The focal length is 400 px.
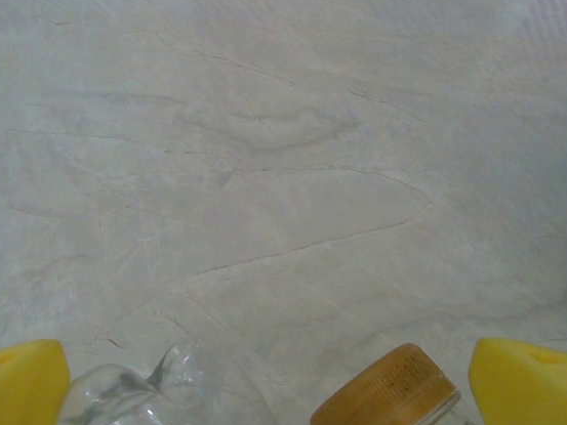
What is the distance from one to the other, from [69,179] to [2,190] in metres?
0.029

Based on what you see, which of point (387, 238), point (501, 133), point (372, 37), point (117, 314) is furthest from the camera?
point (372, 37)

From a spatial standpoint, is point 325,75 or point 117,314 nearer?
point 117,314

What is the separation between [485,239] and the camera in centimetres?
18.9

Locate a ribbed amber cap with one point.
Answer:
(387, 400)

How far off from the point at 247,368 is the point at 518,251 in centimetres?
13.3

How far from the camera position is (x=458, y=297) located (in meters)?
0.170

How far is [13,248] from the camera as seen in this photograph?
0.162m

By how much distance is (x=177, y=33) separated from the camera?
266 mm

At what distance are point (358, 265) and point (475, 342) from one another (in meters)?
0.053

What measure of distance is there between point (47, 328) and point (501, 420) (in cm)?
14.6

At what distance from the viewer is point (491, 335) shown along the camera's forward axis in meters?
0.162

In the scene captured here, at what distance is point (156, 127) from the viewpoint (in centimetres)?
21.2

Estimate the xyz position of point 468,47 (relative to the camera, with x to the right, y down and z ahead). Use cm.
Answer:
(13.1, -11.7, 28.9)

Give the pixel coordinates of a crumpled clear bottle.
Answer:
(136, 418)

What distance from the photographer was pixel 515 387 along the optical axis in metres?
0.081

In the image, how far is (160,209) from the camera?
181mm

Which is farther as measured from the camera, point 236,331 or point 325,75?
point 325,75

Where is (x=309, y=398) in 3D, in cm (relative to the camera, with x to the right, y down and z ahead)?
(0.9, 6.5, 14.1)
